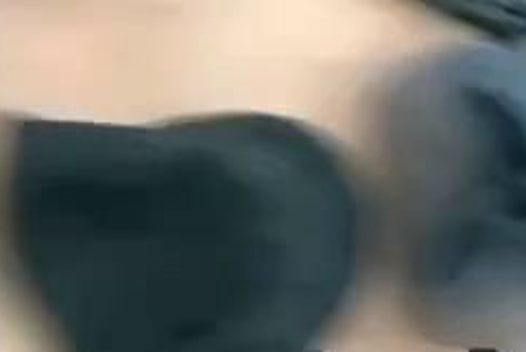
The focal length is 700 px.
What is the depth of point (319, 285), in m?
0.357
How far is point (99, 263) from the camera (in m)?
0.315
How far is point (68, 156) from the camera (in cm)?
31.0
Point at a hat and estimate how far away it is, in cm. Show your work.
Pixel: (186, 235)
Endpoints: (33, 286), (352, 276)
Apparent size = √((352 - 33)² + (286 - 276)²) = 319 px
True size ≈ 16.1 cm
Depth = focal length · true size / apparent size = 700 · 16.1 / 319 = 35.3 cm
